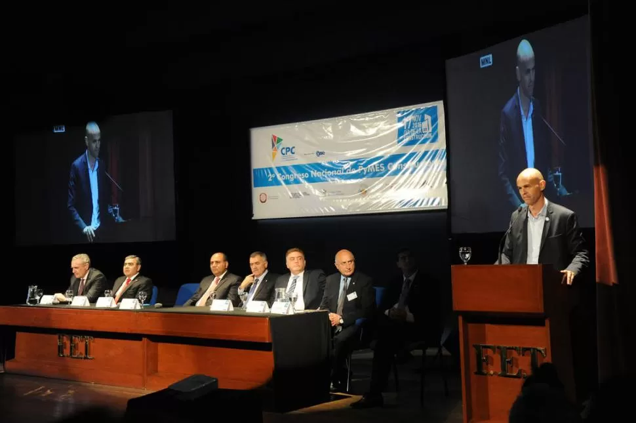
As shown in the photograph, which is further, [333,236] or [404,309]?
[333,236]

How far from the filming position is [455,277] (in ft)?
10.3

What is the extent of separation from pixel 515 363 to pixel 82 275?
188 inches

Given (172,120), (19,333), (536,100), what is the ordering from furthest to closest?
(172,120) > (19,333) > (536,100)

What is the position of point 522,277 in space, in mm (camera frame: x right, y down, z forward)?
(975, 316, 2955)

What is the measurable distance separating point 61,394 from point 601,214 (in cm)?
408

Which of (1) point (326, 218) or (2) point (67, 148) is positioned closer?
(1) point (326, 218)

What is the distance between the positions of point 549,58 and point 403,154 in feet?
5.96

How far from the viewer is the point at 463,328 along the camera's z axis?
3.20 metres

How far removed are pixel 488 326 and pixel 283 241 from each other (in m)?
3.90

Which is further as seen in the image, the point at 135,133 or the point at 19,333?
the point at 135,133

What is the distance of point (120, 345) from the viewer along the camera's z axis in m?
5.05

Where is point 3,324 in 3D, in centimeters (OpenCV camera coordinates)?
(-295, 106, 582)

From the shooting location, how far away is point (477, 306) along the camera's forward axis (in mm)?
3102

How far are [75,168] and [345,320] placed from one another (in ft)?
14.9

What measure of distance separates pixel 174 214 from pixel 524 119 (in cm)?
420

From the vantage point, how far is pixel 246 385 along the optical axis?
14.0ft

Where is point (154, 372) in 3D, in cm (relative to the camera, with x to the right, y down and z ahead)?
(-128, 126, 485)

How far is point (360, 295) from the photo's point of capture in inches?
195

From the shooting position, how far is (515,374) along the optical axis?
308cm

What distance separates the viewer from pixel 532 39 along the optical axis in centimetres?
461

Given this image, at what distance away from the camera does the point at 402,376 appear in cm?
546

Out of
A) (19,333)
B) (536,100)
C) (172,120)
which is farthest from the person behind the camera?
(172,120)
